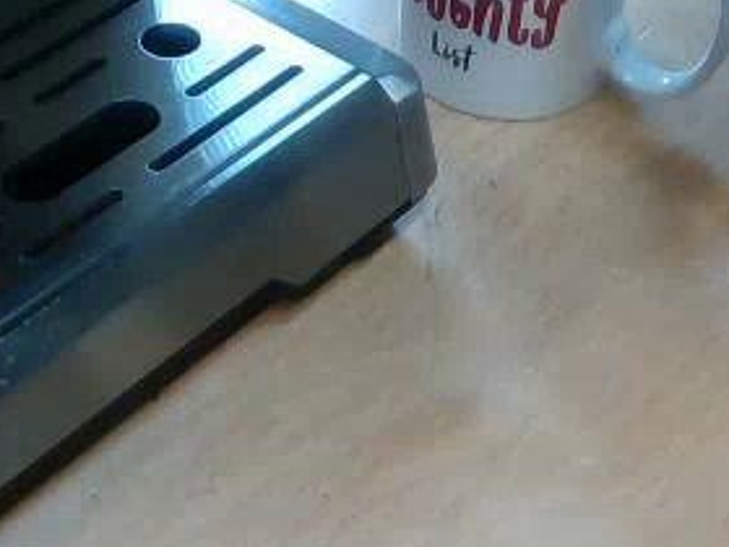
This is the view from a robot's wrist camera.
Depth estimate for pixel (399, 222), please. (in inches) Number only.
20.7
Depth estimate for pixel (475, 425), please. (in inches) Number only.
18.1
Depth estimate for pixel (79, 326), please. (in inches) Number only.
16.3
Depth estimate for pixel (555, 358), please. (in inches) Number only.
19.0
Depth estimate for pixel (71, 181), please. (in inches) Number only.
18.1
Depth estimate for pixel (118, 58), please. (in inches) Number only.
19.3
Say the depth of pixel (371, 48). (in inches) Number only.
19.9
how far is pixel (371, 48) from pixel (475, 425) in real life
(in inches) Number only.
5.0
